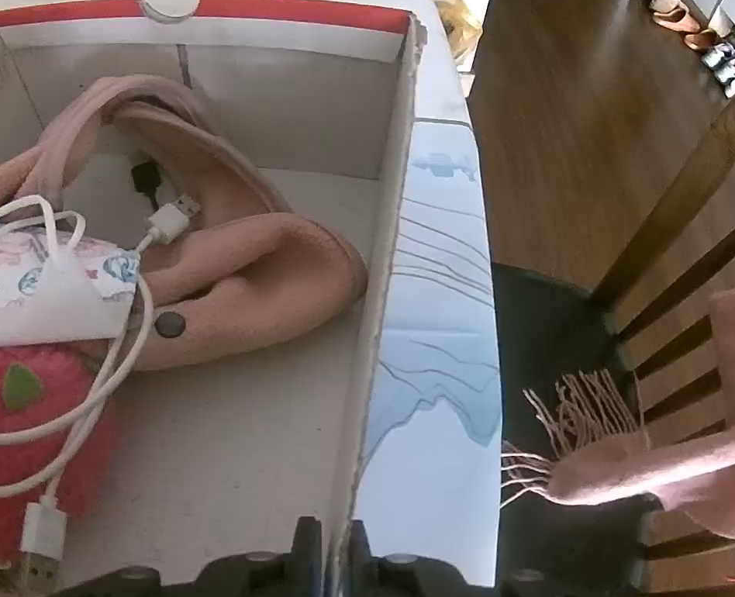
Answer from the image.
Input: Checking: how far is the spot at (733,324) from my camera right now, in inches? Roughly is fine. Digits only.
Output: 17
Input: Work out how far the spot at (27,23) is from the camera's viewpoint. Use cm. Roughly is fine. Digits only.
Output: 22
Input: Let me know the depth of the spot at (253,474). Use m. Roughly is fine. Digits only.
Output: 0.22
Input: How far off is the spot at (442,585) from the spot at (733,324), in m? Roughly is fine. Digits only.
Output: 0.47
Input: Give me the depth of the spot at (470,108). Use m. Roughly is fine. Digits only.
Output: 1.46
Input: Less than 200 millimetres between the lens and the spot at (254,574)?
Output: yes
